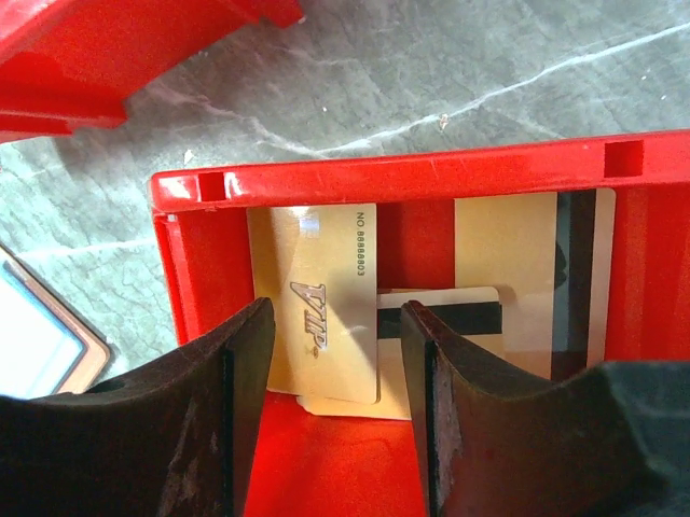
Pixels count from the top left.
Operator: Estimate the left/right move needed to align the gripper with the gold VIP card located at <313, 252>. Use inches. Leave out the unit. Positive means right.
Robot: -0.5
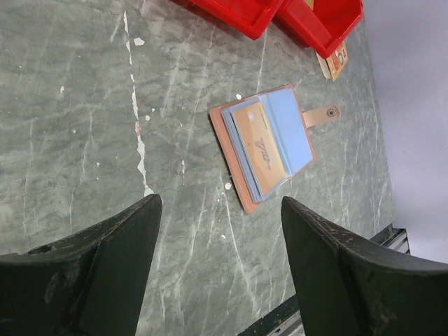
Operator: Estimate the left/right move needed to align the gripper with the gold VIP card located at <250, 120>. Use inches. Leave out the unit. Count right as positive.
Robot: 0.9
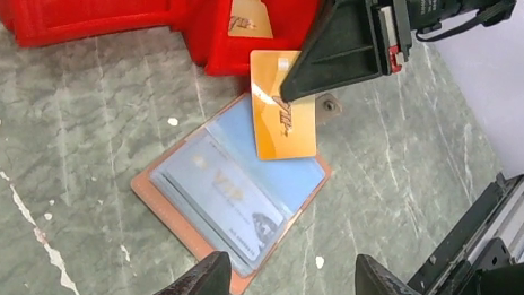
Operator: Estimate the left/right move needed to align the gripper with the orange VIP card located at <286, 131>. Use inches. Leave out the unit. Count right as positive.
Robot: -0.5
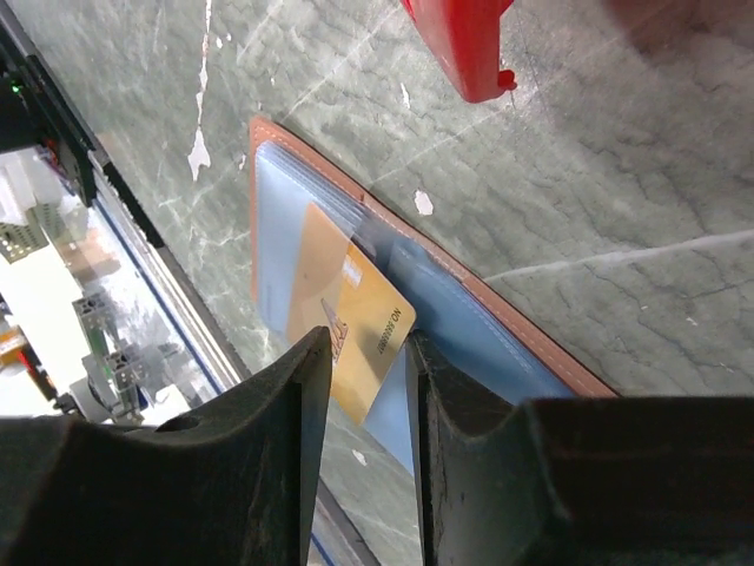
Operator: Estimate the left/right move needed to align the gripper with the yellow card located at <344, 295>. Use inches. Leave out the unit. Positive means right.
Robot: -0.4
